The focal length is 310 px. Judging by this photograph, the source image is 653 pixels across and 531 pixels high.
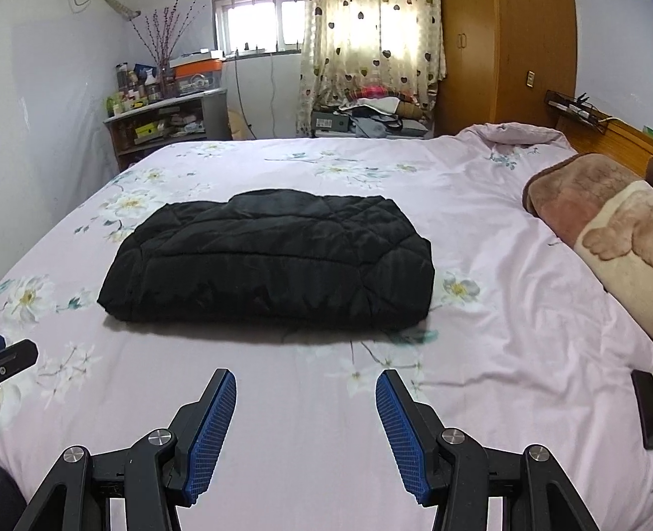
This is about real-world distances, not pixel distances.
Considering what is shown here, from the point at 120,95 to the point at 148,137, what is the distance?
0.405 m

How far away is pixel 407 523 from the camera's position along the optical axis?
20.6cm

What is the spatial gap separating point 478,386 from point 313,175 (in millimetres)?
711

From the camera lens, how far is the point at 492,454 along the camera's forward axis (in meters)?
0.067

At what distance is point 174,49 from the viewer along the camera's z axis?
4.931 feet

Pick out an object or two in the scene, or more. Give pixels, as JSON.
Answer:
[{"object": "brown bear-print blanket", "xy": [626, 233]}, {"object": "black phone", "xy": [648, 408]}, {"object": "wooden headboard", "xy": [626, 132]}]

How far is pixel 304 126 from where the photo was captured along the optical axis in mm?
1850

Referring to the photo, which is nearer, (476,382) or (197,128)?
(476,382)

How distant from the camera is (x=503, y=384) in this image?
329 mm

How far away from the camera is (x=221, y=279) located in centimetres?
37.4

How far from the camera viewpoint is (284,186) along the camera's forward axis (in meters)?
0.795

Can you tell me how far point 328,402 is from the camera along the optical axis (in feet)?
1.060

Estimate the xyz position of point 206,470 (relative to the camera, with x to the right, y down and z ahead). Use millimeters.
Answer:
(-33, 56, 67)

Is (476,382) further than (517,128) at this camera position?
No

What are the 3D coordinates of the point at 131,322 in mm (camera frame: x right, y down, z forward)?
(-302, 81, 403)

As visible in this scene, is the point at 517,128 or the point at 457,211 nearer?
the point at 457,211

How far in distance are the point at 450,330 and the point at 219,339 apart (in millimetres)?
326

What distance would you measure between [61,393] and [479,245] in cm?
77.6
